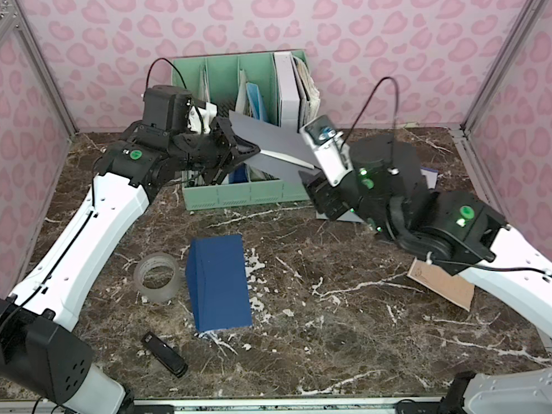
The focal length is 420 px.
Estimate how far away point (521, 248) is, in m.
0.441
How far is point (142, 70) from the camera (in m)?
1.117
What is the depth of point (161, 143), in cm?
57.9
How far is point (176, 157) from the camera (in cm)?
58.0
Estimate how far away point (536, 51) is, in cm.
99.7
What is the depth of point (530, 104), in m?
1.024
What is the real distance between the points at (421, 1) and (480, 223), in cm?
71.2
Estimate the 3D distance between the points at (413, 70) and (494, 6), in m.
0.229
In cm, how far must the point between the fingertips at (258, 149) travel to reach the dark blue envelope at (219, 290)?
36.4
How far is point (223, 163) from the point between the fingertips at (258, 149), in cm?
9.1
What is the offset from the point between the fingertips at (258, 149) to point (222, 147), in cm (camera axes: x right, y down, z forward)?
-5.9, -0.2, -8.4
